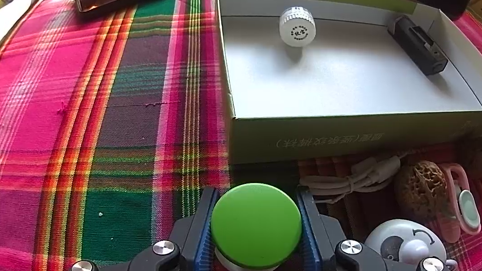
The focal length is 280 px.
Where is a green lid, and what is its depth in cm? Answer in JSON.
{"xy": [256, 225], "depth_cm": 9.4}
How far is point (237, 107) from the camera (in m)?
0.163
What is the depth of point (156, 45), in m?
0.196
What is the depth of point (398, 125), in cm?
13.1
